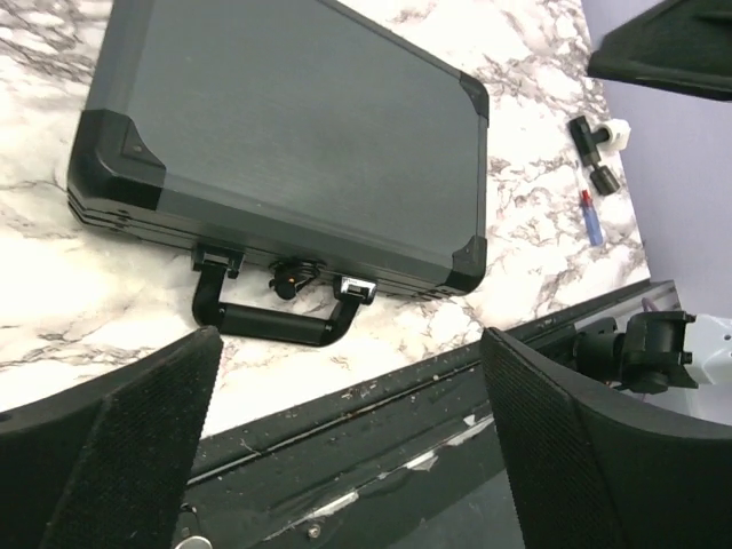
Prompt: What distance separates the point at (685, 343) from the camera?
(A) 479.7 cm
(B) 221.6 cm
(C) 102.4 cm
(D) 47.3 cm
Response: (D)

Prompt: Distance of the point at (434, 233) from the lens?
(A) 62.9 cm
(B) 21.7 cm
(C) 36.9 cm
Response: (C)

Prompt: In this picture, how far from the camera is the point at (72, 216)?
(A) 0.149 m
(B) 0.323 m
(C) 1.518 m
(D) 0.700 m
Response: (B)

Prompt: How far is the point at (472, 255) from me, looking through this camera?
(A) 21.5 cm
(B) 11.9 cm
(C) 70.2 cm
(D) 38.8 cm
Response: (D)

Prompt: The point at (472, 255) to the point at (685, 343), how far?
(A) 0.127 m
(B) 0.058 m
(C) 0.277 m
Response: (C)

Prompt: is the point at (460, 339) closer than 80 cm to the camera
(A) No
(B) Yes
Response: (B)

